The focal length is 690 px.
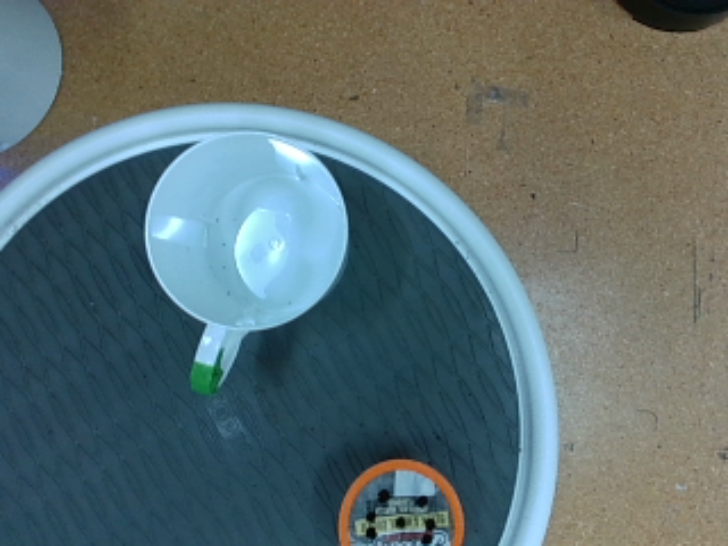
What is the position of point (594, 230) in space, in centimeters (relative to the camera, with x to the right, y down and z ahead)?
(15.9, -3.0, 50.5)

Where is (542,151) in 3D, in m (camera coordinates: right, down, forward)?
(0.122, -0.088, 0.509)

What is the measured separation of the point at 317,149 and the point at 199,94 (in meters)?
0.220

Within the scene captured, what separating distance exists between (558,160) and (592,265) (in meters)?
0.080

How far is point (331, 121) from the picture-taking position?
1.065ft

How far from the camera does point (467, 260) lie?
327 mm

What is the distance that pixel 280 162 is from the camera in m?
0.287

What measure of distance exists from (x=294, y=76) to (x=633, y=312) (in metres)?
0.299

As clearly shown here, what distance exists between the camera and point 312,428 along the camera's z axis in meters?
0.326

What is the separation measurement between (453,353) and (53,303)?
190mm

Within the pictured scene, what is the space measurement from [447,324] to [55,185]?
194mm

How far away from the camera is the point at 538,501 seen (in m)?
0.310

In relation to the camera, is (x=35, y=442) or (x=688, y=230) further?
(x=688, y=230)

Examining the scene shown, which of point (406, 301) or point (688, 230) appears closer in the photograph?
point (406, 301)

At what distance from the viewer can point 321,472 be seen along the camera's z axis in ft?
1.063

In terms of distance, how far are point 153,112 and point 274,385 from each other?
5.45 inches

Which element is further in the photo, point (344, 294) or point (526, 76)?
point (526, 76)

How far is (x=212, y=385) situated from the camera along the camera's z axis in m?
0.264

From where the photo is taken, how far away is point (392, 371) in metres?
0.327

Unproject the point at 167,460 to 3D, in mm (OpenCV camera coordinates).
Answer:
(-96, 87, 324)

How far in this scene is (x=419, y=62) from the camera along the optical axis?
514mm
